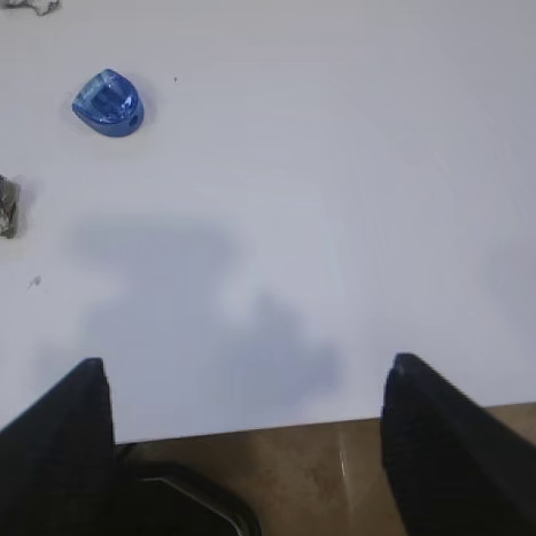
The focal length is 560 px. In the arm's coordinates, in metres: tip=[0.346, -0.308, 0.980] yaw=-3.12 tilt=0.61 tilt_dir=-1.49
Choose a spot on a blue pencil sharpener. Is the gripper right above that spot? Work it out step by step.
Blue pencil sharpener: pixel (107, 103)
Going straight down, the gripper lands at: (253, 364)
Error right in the picture ~ -0.088 m
Error up in the picture ~ 0.160 m
Picture right, in the arm's axes = (cos(yaw), sin(yaw)) = (cos(-3.12), sin(-3.12)) = (-1.000, -0.022)
Picture up, in the arm's axes = (-sin(yaw), cos(yaw)) = (0.022, -1.000)
Move = error right * picture right + error up * picture up = -0.088 * (-1.000, -0.022) + 0.160 * (0.022, -1.000) = (0.092, -0.158) m
Goal = tip + move = (0.346, -0.308) + (0.092, -0.158) = (0.438, -0.466) m
Distance to move = sqrt(0.092**2 + (-0.158)**2) = 0.183 m
Lined up (within 0.02 m)? 0.183 >= 0.02, so no
